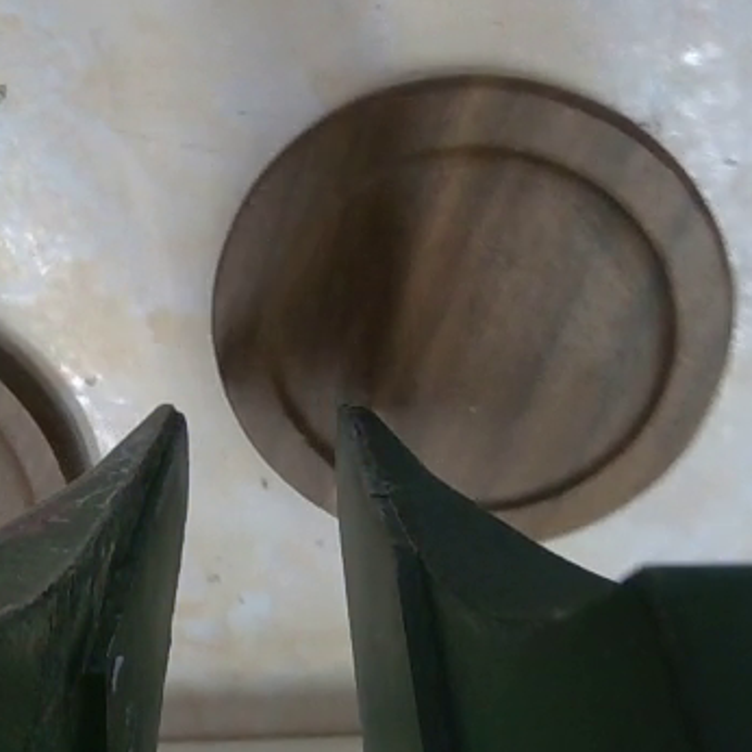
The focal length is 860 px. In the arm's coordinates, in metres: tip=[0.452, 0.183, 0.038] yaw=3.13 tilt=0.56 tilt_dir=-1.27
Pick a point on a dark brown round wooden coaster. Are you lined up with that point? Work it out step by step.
Dark brown round wooden coaster: at (474, 259)
Where the gripper would land: (277, 398)
Offset right in the image ≈ 0.035 m
Offset up in the image ≈ 0.030 m
Image right, in the arm's axes = (cos(yaw), sin(yaw)) = (cos(3.13), sin(3.13)) = (-1.000, 0.012)
Image up, in the arm's axes = (-sin(yaw), cos(yaw)) = (-0.012, -1.000)
Move = offset right * image right + offset up * image up = 0.035 * (-1.000, 0.012) + 0.030 * (-0.012, -1.000) = (-0.035, -0.030) m
Goal = tip + move = (0.452, 0.183) + (-0.035, -0.030) = (0.417, 0.153) m
Length of the move = sqrt((-0.035)^2 + (-0.030)^2) = 0.046 m
Lined up (within 0.02 m)? 0.046 >= 0.02, so no
